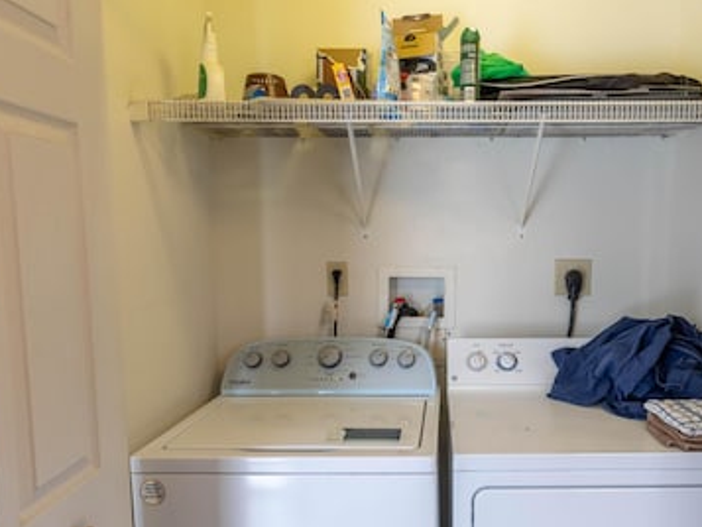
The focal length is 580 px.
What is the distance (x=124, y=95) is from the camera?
1626mm

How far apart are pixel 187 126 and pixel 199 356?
756 millimetres

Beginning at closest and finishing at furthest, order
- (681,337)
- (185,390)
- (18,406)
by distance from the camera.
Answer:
(18,406) < (681,337) < (185,390)

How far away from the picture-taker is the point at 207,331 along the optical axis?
2141 millimetres

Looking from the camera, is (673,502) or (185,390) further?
(185,390)

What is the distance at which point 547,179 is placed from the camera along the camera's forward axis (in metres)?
2.04

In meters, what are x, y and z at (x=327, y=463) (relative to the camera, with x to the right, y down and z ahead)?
(-0.05, 0.50, 1.42)

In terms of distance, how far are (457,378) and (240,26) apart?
1.45 meters

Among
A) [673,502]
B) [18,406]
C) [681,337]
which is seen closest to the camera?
[18,406]

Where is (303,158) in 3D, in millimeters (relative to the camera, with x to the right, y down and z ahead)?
(-153, -375, 2185)

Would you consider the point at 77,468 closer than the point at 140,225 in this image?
Yes

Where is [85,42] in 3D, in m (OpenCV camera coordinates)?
(-0.46, -0.39, 1.16)

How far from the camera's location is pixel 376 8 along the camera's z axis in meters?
2.11

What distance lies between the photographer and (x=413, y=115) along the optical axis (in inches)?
64.5

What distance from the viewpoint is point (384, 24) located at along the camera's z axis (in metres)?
1.74

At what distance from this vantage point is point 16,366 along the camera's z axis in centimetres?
93

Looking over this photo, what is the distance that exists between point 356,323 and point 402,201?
18.9 inches

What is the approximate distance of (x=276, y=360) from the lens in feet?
6.72

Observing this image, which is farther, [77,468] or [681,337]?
[681,337]

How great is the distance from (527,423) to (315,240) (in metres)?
1.03

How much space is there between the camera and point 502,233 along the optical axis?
208 cm

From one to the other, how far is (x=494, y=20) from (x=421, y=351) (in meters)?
1.19

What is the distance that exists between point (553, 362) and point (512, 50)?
3.65 feet
